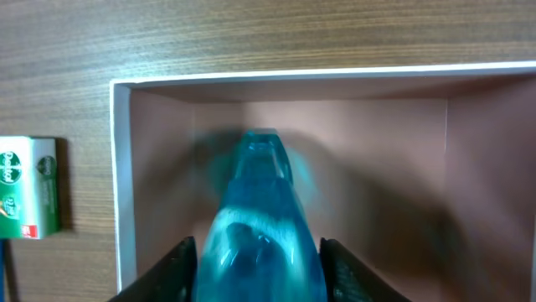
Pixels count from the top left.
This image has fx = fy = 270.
1. On which side, left or right, of the fingers is the box at (408, 137)?
right
2. On which side, left or right, of the fingers is the green packet?
left
3. how far r the fingers from the bottle
A rough figure will do.
3 cm
4. Ignoring left-right and up-down, how far ahead of the fingers along the tool axis is the green packet? A rough figure will do.
12 cm
5. Estimate how much forward motion is left before the fingertips draw even with the box at (408, 137). A rough figure will do.
11 cm
